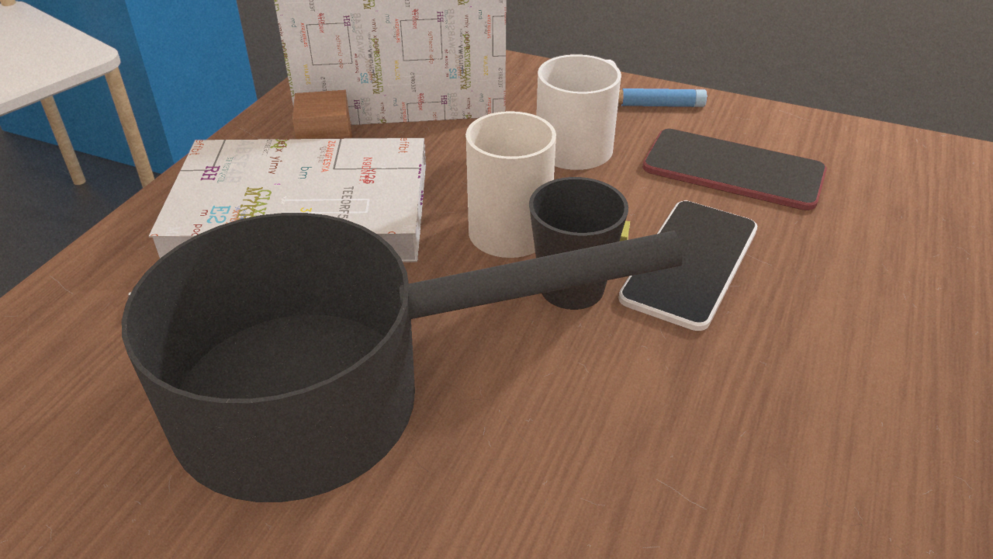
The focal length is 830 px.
* **sensor-to-pixel column 476, row 140 distance:** 0.666m
* **pixel column 142, row 81 range from camera:** 1.918m
* **dist pixel column 987, row 463 to the cup near column 576, row 215:** 0.321m
* **the phone near column 736, row 168 → the marker near column 662, row 97 length:** 0.134m
* **the marker near column 662, row 97 range from camera:** 0.854m
* **lens-to-cup near column 576, row 215 distance:** 0.640m
* **nearer of the phone near column 736, row 168 and pixel column 468, row 142:** pixel column 468, row 142
* **further back: the mug near column 579, row 111 or pixel column 318, row 234:** the mug near column 579, row 111
